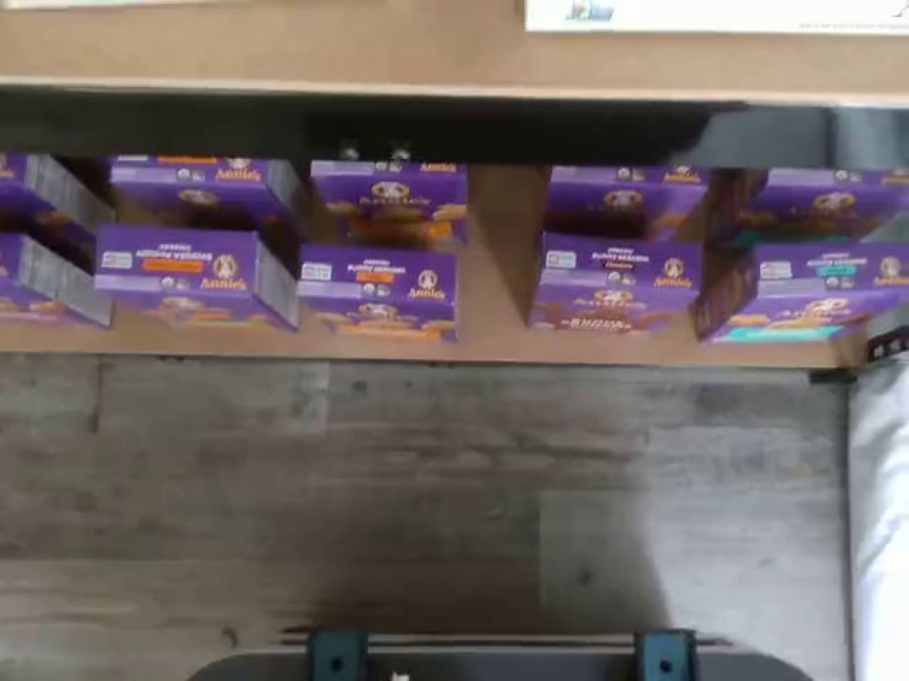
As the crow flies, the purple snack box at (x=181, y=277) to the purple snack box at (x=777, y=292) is 20 inches.
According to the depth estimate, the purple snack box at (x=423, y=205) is 32 inches from the camera.
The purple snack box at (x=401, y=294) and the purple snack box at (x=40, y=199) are 14 inches apart.
